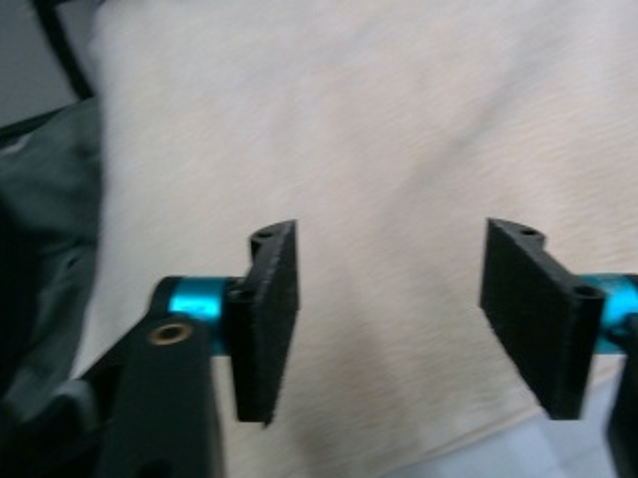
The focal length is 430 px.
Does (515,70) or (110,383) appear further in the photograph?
(515,70)

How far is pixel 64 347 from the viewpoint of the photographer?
9.72 inches

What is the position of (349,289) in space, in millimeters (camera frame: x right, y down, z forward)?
(11, 17, 149)

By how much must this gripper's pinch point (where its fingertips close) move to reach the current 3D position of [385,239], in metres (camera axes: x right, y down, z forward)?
(0.009, -0.006, 0.047)

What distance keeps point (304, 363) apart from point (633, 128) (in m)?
0.158

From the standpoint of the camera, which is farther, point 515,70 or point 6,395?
point 6,395

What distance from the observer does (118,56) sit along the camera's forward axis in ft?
0.909

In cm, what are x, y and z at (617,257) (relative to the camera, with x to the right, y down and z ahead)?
(9.8, 0.6, 13.6)

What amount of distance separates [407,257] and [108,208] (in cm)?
13.5

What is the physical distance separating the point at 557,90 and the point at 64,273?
0.974ft

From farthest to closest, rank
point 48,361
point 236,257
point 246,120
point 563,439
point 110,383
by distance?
point 48,361, point 246,120, point 236,257, point 563,439, point 110,383

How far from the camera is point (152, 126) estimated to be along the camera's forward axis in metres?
0.228

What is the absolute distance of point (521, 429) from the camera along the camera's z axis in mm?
114

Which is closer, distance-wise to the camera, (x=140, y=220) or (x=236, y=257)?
(x=236, y=257)

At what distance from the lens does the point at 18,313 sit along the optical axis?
0.840 feet

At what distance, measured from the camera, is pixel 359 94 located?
0.692 ft

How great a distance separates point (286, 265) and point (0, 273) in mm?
243

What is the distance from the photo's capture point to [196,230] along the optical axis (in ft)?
0.589

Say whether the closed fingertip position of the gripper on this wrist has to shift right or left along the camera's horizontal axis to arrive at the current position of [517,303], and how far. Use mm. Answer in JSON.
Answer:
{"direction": "right", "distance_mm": 24}

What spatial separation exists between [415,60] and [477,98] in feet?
0.144

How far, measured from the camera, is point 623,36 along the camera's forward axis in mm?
199

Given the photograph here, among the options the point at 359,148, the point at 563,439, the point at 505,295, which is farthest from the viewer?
the point at 359,148

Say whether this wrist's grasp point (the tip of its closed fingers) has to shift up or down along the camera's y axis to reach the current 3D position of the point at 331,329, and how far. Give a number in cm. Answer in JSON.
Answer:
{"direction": "down", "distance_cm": 2.3}

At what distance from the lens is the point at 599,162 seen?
0.159 m

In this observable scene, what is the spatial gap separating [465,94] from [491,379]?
0.132 meters

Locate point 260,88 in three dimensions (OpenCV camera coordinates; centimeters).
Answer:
(-3.1, -7.9, 23.0)

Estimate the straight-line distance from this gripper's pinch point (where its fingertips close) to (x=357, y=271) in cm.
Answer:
4.1
